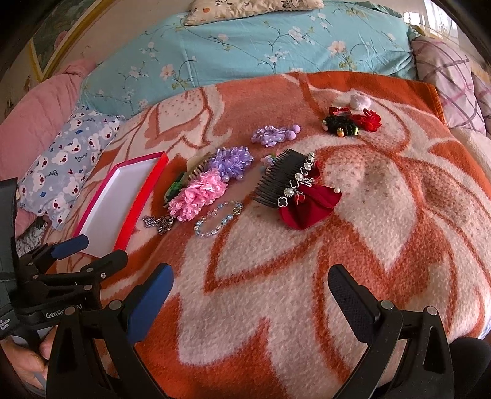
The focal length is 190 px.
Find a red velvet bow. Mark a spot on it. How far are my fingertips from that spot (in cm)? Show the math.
Where the fingertips would meet: pixel (250, 262), depth ≈ 12.9 cm
Red velvet bow: pixel (309, 207), depth ≈ 20.7 cm
Ahead = object depth - fingertip depth = 20.7 - 12.9 = 7.8 cm
Right of the fingertips ≈ 6.7 cm
Down from the fingertips ≈ -4.1 cm
Straight-line distance = √(ahead² + right² + down²) = √(7.8² + 6.7² + (-4.1)²) = 11.1 cm
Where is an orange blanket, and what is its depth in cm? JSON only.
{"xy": [251, 322], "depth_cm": 15.8}
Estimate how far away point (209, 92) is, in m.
0.505
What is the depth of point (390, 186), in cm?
20.7
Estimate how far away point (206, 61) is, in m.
0.466
